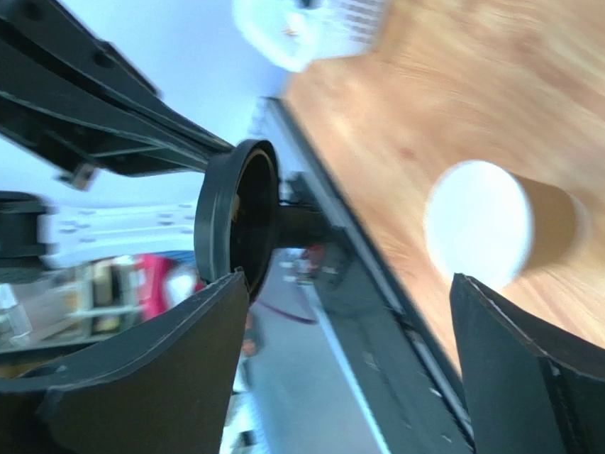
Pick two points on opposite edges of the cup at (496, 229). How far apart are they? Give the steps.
Actual size ≈ 11.3 cm
Edge pixels: (427, 205), (570, 256)
Size in pixels = √((570 − 427)² + (256 − 205)²) = 152 px
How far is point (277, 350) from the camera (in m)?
0.795
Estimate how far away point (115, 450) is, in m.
0.067
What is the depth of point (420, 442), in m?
0.488
